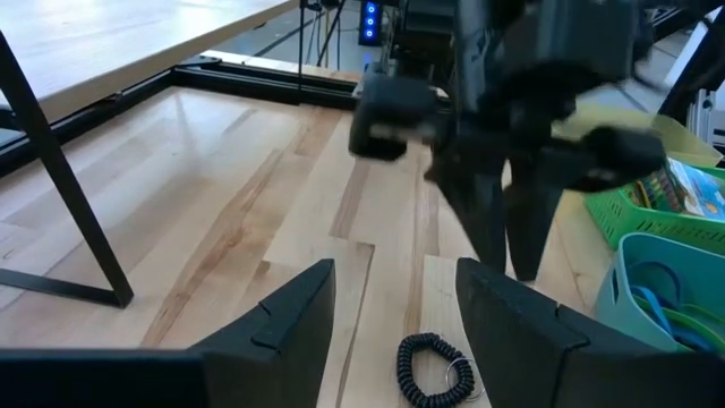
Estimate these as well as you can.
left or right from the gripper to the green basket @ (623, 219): Right.
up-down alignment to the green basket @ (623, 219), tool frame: Down by 2.7 inches.
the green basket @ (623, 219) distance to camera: 13.1 inches.
